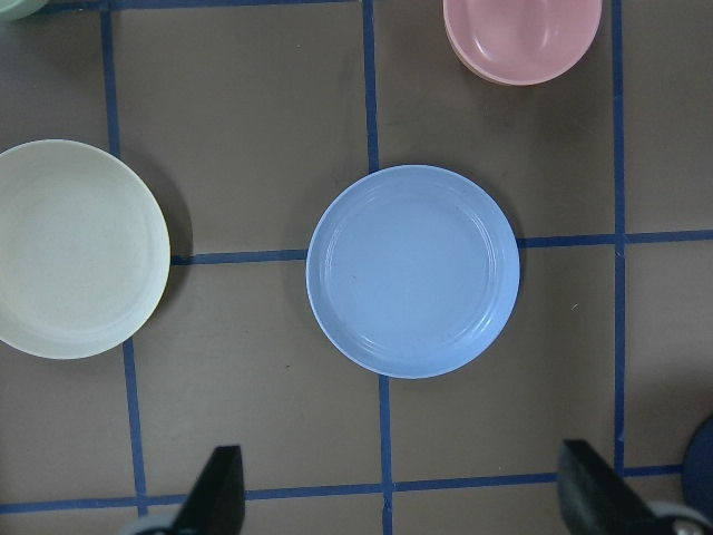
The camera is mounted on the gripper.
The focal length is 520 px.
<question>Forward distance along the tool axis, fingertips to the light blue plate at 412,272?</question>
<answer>About 34.6 centimeters, forward only.</answer>
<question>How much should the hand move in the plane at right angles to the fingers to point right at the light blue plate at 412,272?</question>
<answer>Move the gripper 3.9 centimeters to the right and 1.5 centimeters up.</answer>
